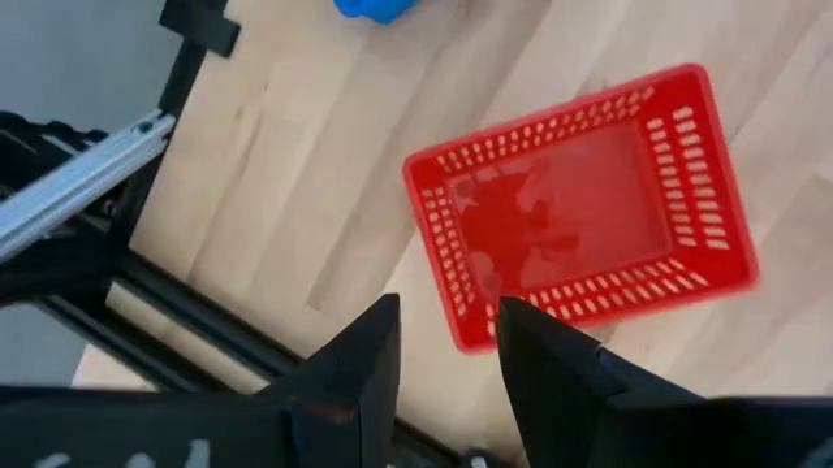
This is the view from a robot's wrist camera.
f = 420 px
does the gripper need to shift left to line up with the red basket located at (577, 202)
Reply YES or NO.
NO

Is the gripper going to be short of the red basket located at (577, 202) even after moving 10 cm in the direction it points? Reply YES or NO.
YES

